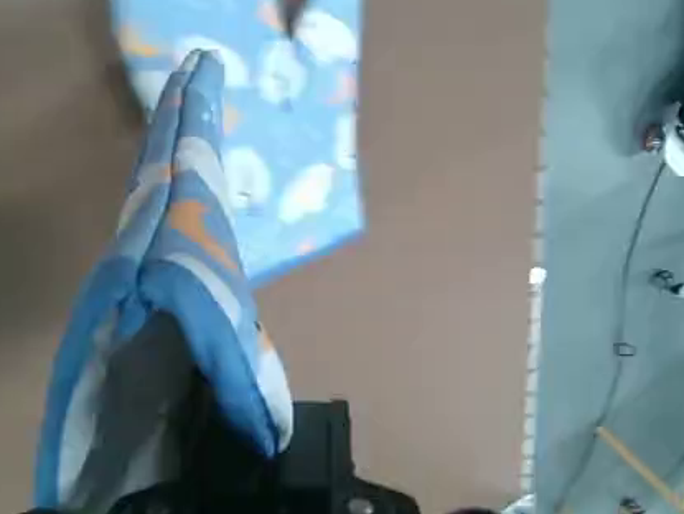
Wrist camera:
- lens-to-point at (396, 66) distance (centimeters): 51
- estimated depth of the point at (605, 394) (centimeters): 259
- camera range to the point at (676, 447) (centimeters): 318
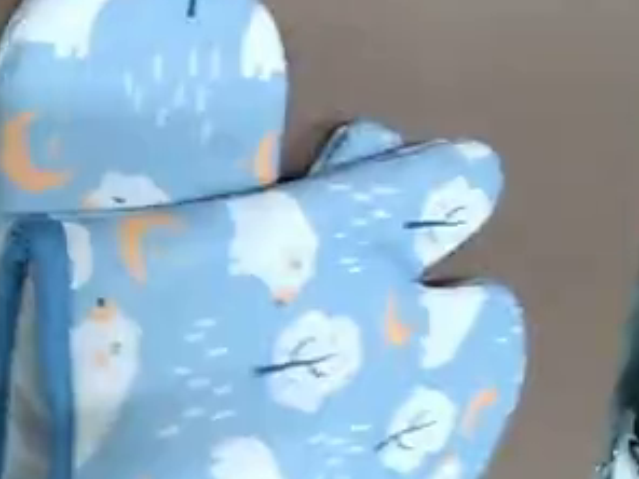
- lens-to-point at (553, 354) distance (centimeters): 47
- estimated depth of the point at (596, 229) (centimeters): 46
- camera range to the point at (199, 1) (centimeters): 26
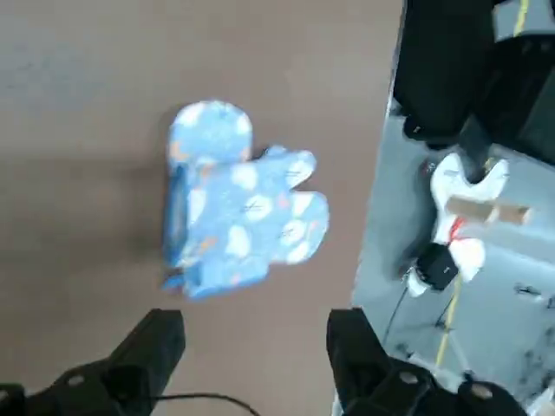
- lens-to-point at (344, 95) distance (centimeters): 54
- estimated depth of the point at (477, 344) (centimeters): 313
- camera range to the point at (459, 356) (centimeters): 239
